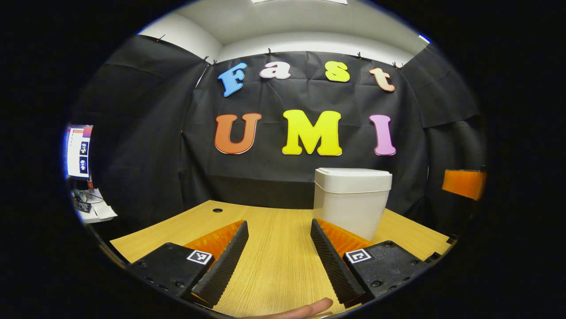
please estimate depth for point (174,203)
Looks like 673 millimeters.
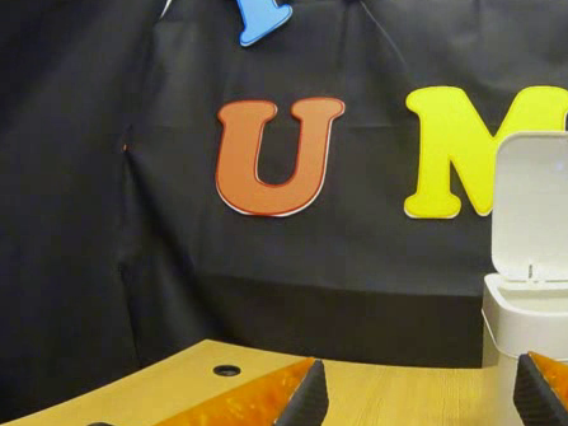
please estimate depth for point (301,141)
Looks like 820 millimeters.
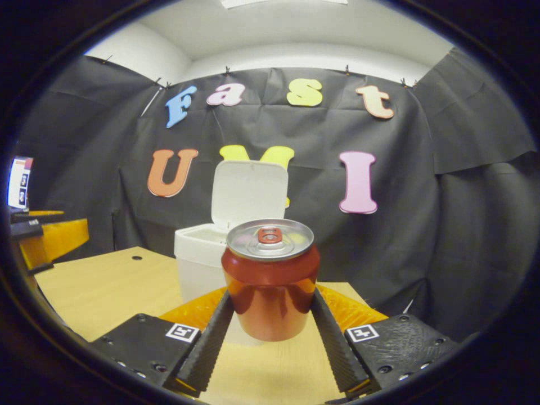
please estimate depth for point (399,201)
Looks like 639 millimeters.
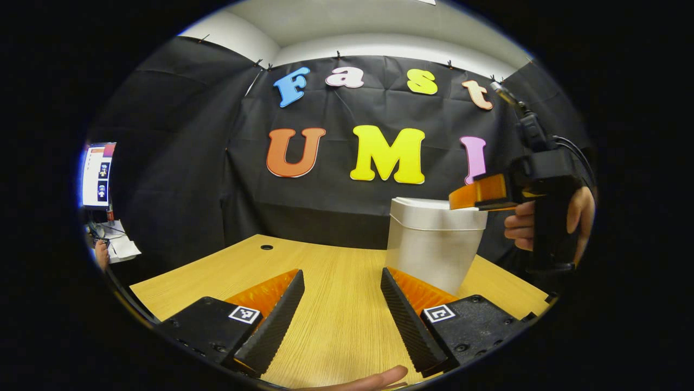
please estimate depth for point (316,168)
Looks like 737 millimeters.
